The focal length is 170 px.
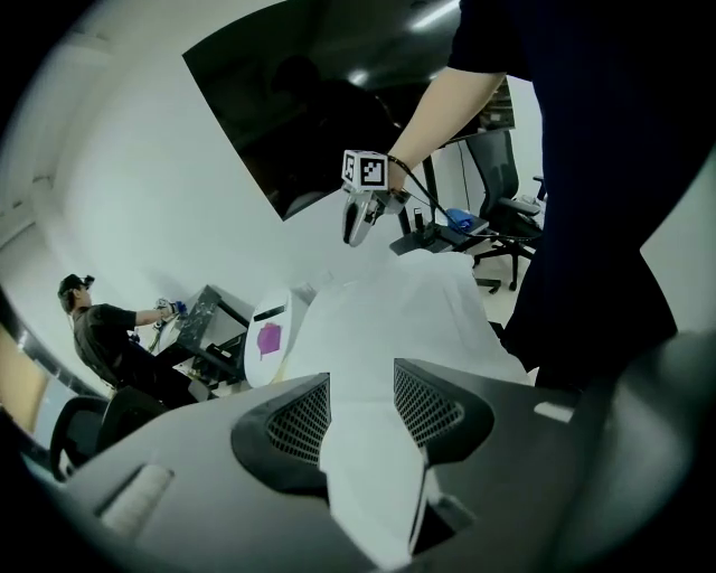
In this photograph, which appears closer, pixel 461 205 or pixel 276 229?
pixel 276 229

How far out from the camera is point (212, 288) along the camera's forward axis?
101.2 cm

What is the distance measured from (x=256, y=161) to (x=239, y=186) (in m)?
0.52

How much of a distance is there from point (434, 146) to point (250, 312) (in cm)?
153.6

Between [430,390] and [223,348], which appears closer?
[430,390]

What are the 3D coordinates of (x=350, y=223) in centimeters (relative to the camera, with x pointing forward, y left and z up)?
(38.3, 2.4, 13.7)

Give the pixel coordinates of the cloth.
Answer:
[392,313]

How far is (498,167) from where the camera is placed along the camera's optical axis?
2.670 ft

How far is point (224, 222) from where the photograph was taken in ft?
2.68

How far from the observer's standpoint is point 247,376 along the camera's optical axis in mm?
789

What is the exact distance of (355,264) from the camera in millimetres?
1242

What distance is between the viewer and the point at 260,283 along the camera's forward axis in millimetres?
1118

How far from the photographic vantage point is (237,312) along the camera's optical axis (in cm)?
120.4

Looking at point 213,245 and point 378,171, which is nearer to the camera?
point 378,171

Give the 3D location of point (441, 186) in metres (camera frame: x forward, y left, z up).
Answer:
(1.007, -0.552, 0.657)

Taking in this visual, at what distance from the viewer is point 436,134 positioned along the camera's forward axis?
0.25 meters

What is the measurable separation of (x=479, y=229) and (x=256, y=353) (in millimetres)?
1368

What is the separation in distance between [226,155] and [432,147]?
3.292ft
